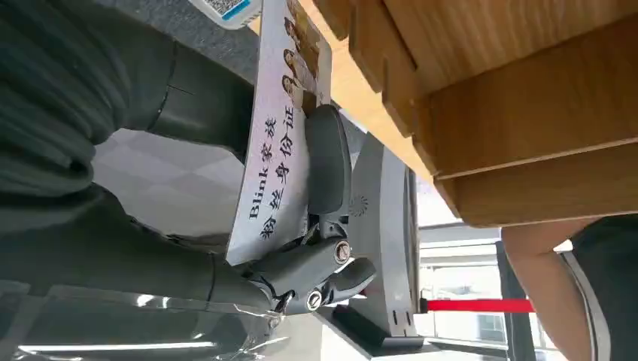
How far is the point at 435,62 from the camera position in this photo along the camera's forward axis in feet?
0.532

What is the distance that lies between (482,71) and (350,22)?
0.254 feet

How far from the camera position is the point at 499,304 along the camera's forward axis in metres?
1.344

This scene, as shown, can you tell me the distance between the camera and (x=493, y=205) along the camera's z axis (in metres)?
0.157

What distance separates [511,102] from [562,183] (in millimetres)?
42

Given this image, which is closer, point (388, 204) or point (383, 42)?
point (383, 42)

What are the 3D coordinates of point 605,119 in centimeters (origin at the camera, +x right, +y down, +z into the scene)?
(10.6, -2.4, 12.0)

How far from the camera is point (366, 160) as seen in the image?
1.441 meters

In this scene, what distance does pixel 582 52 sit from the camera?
0.134 metres

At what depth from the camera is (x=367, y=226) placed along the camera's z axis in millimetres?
1312

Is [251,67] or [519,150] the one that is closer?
[519,150]

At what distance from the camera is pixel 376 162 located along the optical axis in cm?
140.0

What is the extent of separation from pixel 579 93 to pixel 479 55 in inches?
1.77

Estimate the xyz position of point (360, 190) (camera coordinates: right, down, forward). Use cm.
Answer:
(17.7, 3.4, 140.2)

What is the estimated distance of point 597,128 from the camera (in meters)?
0.121

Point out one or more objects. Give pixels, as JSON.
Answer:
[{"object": "card", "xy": [281, 144]}]
